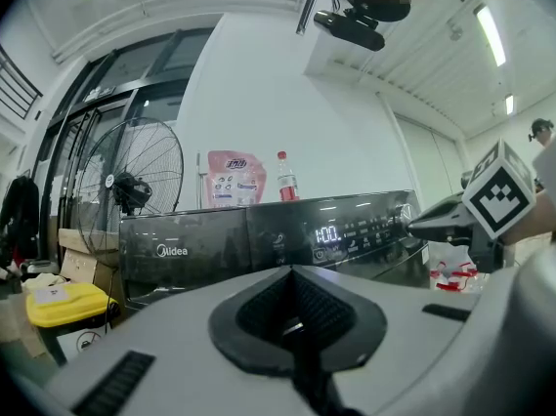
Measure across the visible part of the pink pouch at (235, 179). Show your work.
Actual size ≈ 21.2 cm
Opposite edges: (206, 179), (266, 179)
Size in pixels = 266 - 206 = 60 px
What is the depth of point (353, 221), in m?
0.210
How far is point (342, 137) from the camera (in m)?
1.264
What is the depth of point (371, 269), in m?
0.196
